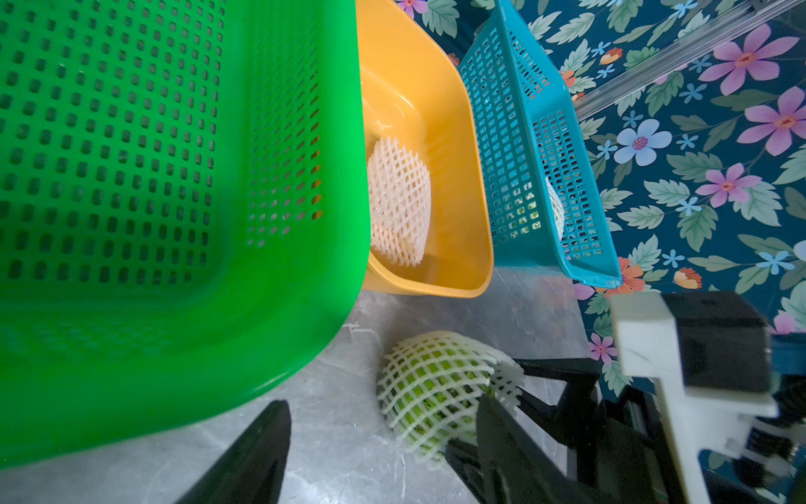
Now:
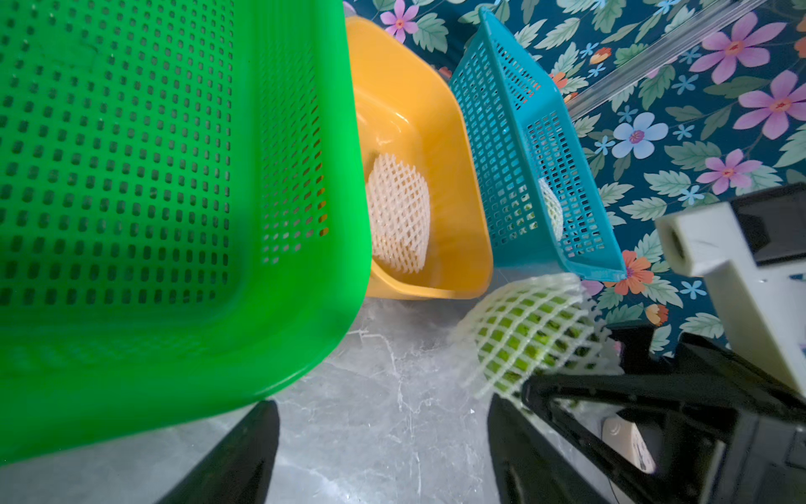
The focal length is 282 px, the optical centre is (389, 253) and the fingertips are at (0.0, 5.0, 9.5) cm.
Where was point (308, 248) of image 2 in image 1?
[298, 232]
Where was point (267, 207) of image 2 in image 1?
[254, 183]
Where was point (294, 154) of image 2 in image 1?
[288, 126]
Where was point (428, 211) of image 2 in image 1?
[429, 202]
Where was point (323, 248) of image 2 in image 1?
[316, 236]
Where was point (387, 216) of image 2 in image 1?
[386, 204]
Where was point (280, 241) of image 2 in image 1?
[267, 222]
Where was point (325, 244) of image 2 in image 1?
[317, 231]
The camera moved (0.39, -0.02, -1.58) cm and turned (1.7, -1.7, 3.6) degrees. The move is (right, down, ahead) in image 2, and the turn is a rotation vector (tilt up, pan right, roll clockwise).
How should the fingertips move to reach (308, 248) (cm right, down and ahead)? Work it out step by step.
In image 1: (298, 232)
Lens distortion: small
With the camera's turn undone = (298, 232) rotated by (-1.7, 1.7, -3.6) degrees = (306, 246)
Shift in x = 306 - 308 = -2 px, too small to triangulate
Estimated depth: about 15.0 cm
Right of the camera = (x - centre x) * depth / focal length = (308 - 389) * 15.0 / 282 = -4.3 cm
Down from the camera = (y - centre y) * depth / focal length = (248 - 253) * 15.0 / 282 = -0.3 cm
Offset = (right, down, depth) - fingertips = (-4.3, -0.3, 15.0) - (0.0, 5.0, 9.5) = (-4.3, -5.3, 5.5) cm
Is that point where the fingertips would close? no
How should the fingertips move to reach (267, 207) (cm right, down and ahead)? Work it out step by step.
In image 1: (254, 183)
Lens distortion: small
With the camera's turn undone = (254, 183) rotated by (-1.7, 1.7, -3.6) degrees = (261, 201)
Shift in x = 261 - 267 = -6 px, too small to triangulate
Estimated depth: about 18.9 cm
Right of the camera: about -8.2 cm
Down from the camera: about -2.9 cm
Offset = (right, down, depth) - fingertips = (-8.2, -2.9, 18.9) - (0.0, 5.0, 9.5) = (-8.2, -7.9, 9.4) cm
Is that point where the fingertips would close? no
